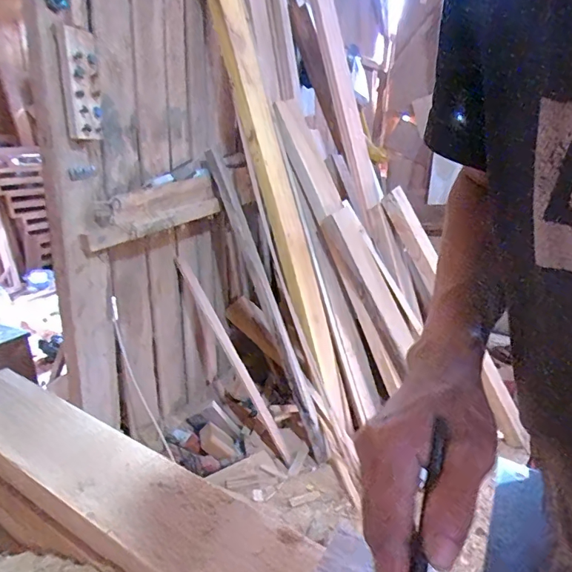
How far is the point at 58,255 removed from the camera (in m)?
1.185

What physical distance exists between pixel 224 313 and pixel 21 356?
0.938 m

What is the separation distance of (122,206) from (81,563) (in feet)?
3.301

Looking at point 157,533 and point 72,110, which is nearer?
point 157,533

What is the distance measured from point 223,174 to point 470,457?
5.105 feet

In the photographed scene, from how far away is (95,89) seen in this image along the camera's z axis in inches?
44.33

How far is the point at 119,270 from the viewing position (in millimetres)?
1407

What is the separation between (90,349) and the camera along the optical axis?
138.7 centimetres

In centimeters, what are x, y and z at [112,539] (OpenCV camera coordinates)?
(-17.5, 25.6, 44.9)

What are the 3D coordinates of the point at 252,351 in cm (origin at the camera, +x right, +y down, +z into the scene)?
(-15.0, 29.3, 198.8)

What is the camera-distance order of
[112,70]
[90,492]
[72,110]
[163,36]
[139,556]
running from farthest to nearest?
[163,36]
[112,70]
[72,110]
[90,492]
[139,556]

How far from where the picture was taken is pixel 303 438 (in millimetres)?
1787

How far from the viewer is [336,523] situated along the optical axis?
1.440 meters

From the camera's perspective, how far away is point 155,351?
1.693 metres

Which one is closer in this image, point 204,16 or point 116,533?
point 116,533

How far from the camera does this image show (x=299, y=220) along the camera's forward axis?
70.84 inches

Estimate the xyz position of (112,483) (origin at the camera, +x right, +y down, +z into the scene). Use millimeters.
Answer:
(-198, 226, 509)

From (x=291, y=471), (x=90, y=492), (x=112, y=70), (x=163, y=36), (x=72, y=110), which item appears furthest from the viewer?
(x=291, y=471)

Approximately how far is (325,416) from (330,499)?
30.7 cm

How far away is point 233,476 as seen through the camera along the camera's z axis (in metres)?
1.595

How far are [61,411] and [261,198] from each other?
115.7 centimetres

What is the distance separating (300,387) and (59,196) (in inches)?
41.49

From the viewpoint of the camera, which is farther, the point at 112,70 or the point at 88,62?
the point at 112,70
